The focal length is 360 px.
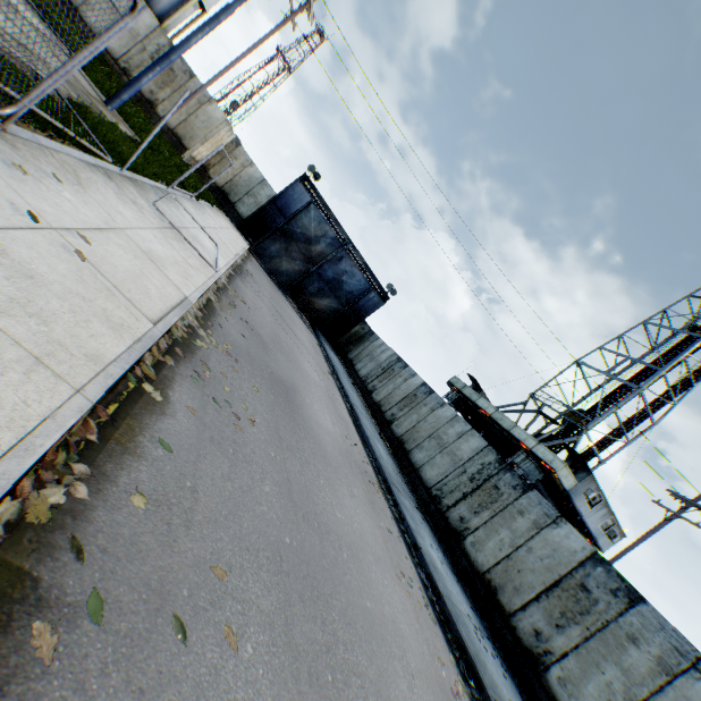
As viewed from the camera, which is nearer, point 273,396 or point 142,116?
point 273,396

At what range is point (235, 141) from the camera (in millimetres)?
23589

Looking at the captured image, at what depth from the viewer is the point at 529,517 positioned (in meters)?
10.8

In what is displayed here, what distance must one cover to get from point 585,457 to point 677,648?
24.1 m

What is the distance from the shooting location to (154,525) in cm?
265

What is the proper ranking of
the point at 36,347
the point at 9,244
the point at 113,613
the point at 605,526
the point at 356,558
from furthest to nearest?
the point at 605,526 → the point at 356,558 → the point at 9,244 → the point at 36,347 → the point at 113,613

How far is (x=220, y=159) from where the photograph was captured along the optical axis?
23729mm

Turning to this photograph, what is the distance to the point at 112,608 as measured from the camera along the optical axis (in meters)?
2.03

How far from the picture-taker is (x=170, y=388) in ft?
13.5

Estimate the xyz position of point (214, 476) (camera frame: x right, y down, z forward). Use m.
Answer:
(-1.39, 1.29, 3.71)

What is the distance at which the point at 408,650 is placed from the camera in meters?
4.94

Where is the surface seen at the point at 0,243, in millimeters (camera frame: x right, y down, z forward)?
(-2687, -822, 2799)

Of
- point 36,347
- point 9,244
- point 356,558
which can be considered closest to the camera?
point 36,347

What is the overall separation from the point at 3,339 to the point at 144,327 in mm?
1756

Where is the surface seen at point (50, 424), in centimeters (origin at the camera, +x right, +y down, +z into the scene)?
(-182, 45, 221)

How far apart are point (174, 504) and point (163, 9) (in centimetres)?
4510

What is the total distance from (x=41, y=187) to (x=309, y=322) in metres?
24.0

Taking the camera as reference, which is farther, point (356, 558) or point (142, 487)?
point (356, 558)

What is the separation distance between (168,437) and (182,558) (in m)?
1.19

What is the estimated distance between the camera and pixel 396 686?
13.3 feet

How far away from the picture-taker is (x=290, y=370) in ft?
34.3

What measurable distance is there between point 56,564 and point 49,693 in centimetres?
56
